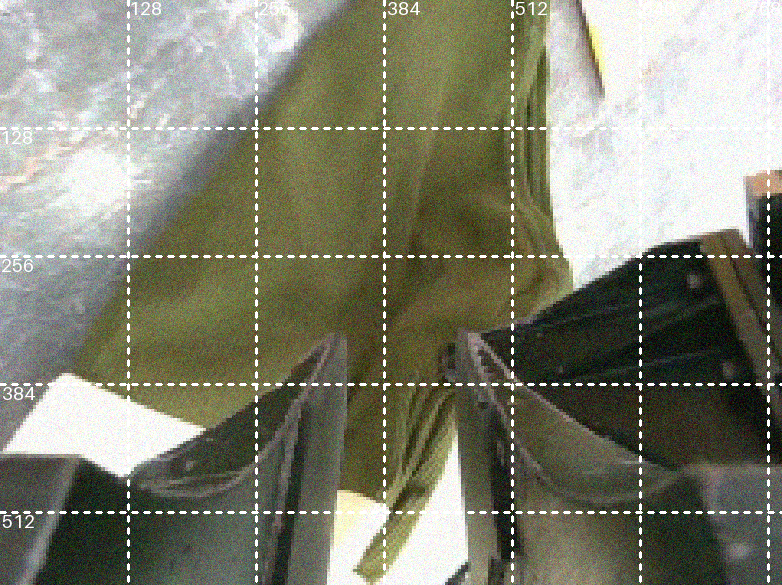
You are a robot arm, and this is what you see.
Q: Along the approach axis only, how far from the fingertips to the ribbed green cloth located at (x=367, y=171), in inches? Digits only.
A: 3.1
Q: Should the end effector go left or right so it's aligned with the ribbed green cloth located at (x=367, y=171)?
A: left
